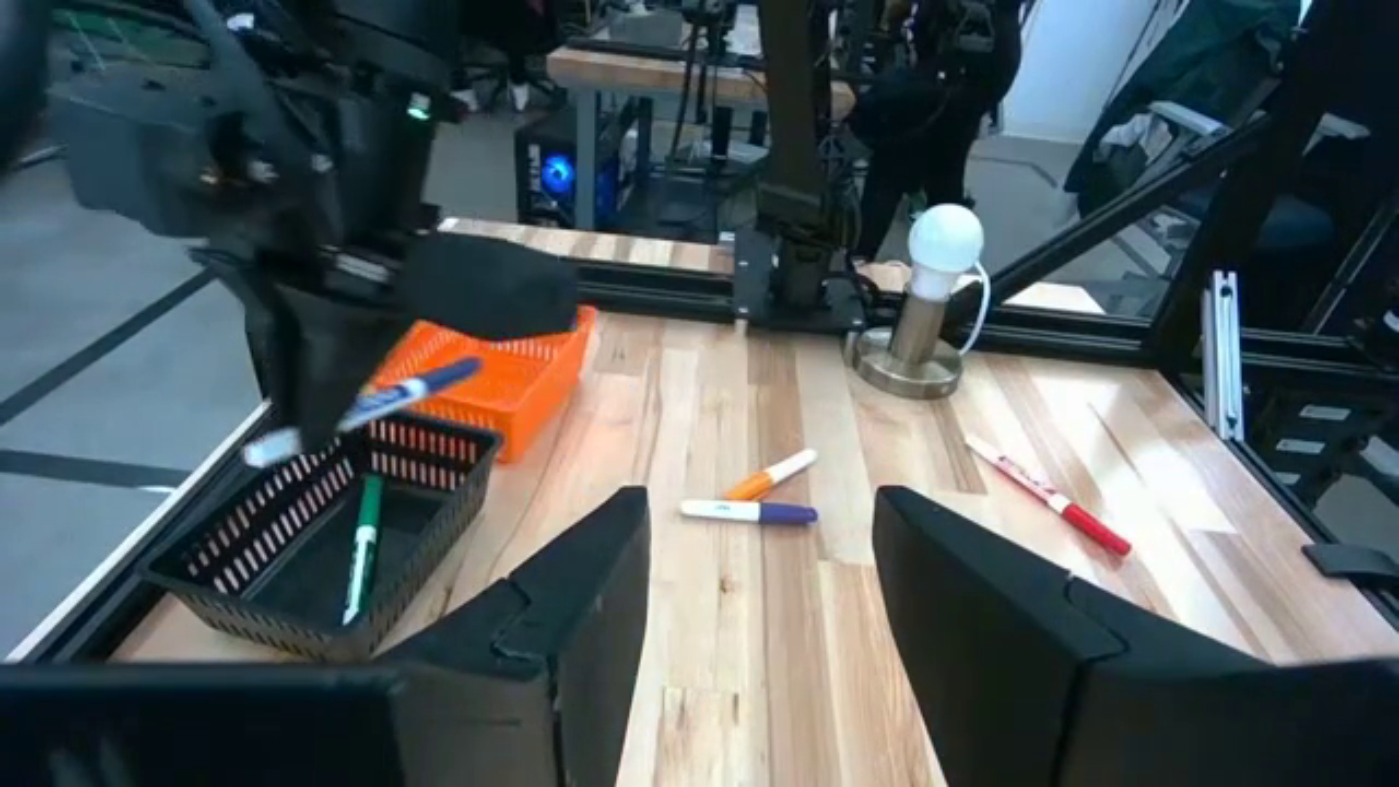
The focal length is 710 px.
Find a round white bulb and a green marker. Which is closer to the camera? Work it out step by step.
Round white bulb: at (945, 237), depth ≈ 55.1 cm
Green marker: at (366, 534), depth ≈ 41.3 cm
Compare the depths: 41.3 < 55.1
Answer: green marker
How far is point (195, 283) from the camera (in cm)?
237.0
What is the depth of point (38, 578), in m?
1.366
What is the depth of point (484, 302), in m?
0.221
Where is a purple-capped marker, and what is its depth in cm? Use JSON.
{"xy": [711, 510], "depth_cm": 46.1}
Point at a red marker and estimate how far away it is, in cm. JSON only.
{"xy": [1072, 512], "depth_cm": 48.8}
